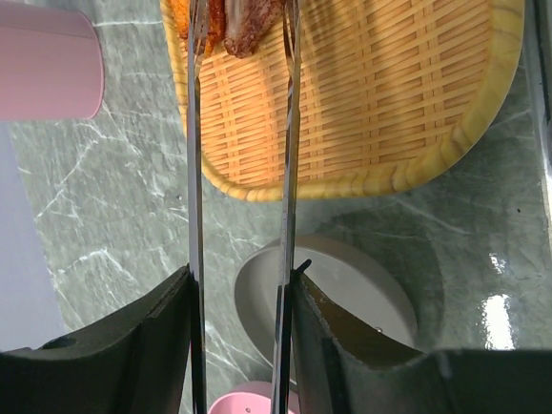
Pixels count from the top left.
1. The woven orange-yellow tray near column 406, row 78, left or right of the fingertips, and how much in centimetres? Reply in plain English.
7 centimetres to the right, more or less.
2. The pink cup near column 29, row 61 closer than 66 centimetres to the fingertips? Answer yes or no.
yes
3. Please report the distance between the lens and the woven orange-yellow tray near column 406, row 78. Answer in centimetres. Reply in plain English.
I'd estimate 17 centimetres.
